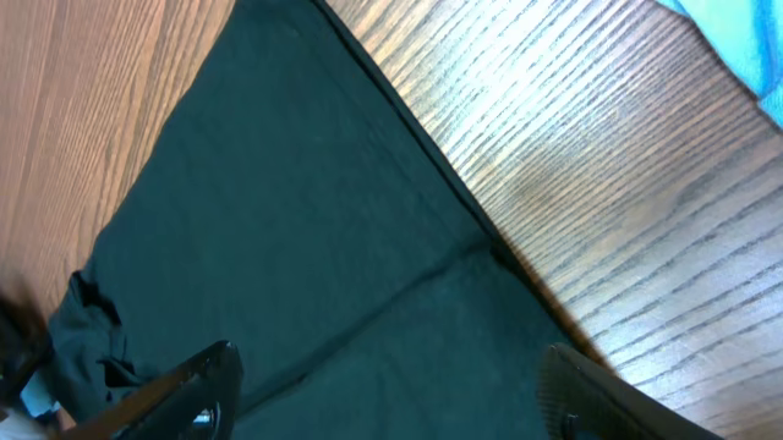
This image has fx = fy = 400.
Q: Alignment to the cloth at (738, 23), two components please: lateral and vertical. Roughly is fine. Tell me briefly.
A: Just 12 centimeters right and 8 centimeters up.
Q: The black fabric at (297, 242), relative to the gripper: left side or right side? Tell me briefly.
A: Left!
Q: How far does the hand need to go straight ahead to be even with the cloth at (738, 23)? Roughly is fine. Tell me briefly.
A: Roughly 8 centimeters ahead of the tips.
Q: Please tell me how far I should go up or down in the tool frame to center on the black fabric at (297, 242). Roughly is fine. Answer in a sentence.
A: Go 5 centimeters down.
